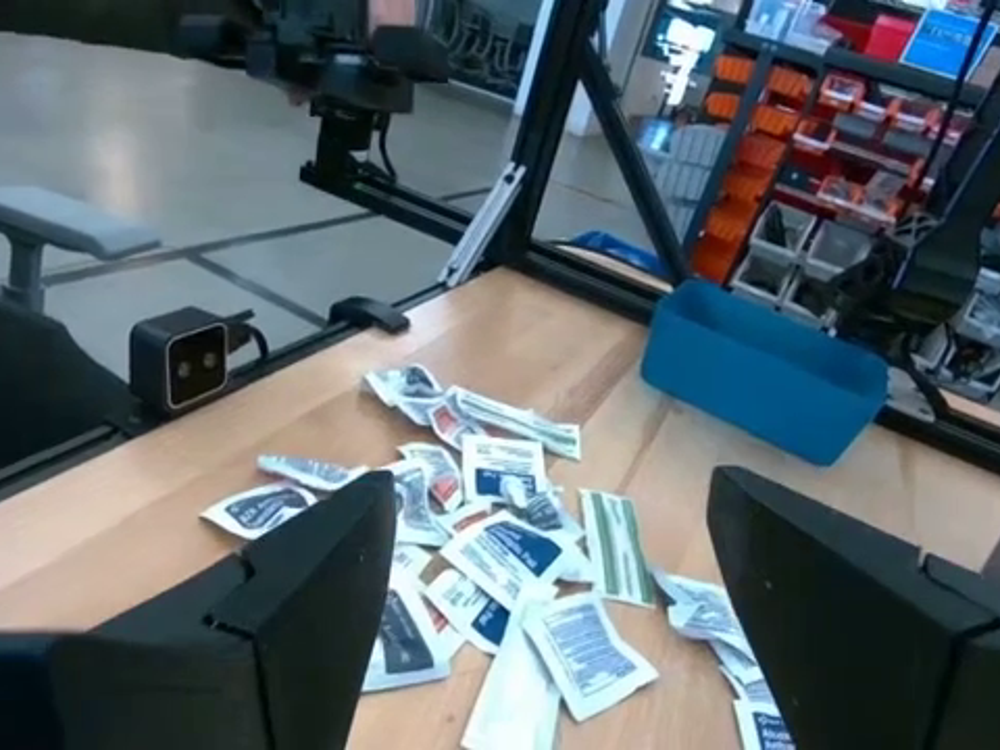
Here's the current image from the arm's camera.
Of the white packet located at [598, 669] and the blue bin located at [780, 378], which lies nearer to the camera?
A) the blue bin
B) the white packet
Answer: B)
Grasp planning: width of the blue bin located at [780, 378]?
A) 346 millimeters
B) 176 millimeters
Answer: B)
